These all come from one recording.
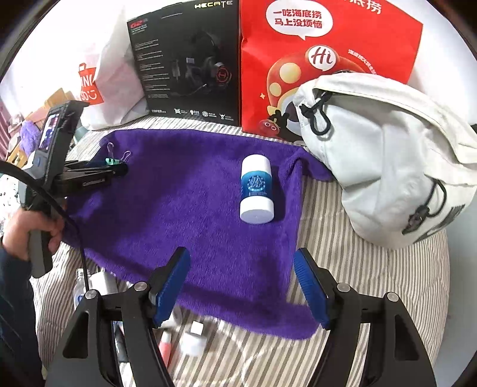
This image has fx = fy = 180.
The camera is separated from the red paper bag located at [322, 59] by 5.9 inches.
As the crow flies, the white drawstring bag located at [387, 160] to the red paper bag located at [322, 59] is 5.4 inches.
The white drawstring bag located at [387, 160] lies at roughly 4.8 inches from the camera.
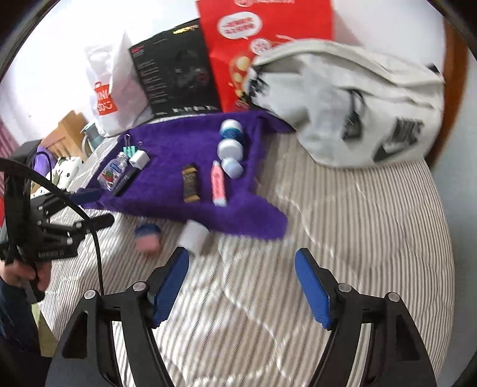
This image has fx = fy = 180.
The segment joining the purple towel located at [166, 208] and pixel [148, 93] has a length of 14.8 inches.
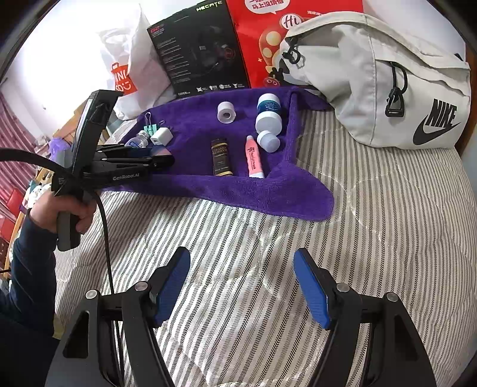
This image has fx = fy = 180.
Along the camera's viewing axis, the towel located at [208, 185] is 7.2 inches out.
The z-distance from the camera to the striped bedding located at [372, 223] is 6.0 inches.
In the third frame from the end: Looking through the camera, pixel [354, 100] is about 4.9 inches away.
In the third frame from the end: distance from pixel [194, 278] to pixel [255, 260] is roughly 2.6 inches
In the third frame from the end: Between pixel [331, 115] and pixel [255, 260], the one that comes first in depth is pixel [331, 115].
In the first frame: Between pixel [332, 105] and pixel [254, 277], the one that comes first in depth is pixel [332, 105].
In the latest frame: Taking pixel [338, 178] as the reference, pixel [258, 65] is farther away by 3.4 inches.
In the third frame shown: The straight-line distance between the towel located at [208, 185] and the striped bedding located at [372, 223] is 6.9 inches.
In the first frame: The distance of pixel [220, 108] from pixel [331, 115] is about 8.0 inches.
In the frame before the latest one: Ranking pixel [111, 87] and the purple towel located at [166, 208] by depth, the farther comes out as pixel [111, 87].
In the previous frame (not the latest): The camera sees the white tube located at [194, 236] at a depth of 7.7 inches.
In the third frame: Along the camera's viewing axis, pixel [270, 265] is 6.3 inches out.
